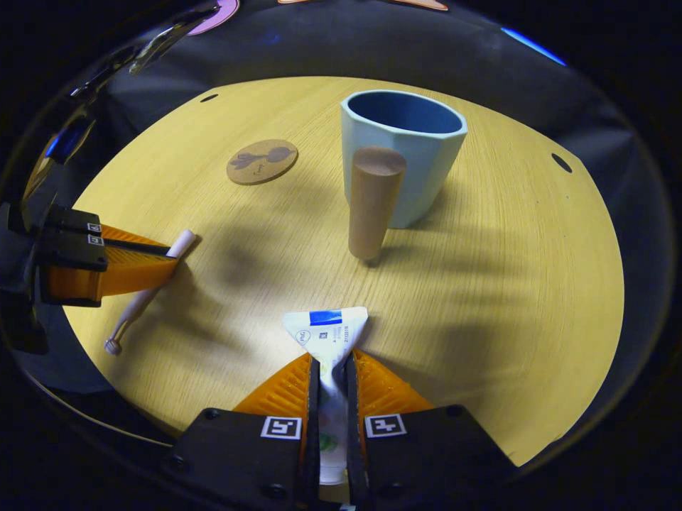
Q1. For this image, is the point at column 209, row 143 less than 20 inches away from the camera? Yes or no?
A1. Yes.

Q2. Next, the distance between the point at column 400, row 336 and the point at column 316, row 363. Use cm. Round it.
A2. 7 centimetres.

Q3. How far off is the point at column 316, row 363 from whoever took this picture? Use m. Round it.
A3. 0.12 metres.

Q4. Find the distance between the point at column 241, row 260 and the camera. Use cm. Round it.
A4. 18 centimetres.

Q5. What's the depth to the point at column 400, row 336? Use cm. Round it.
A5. 15 centimetres.

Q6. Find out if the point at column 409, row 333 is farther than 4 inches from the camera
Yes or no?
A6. Yes.

